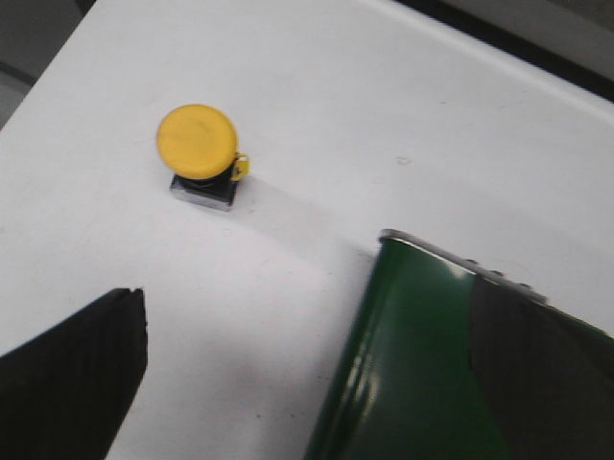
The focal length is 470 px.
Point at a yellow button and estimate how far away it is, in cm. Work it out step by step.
Location: (197, 136)
Edge pixels: (157, 141), (237, 141)
Size in the image = 237 − 157 = 80 px
Real size ≈ 3.7 cm
Depth = focal length × real size / size in the image = 470 × 3.7 / 80 = 21.7 cm
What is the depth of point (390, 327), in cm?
21.7
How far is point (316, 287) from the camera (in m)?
0.283
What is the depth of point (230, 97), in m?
0.313
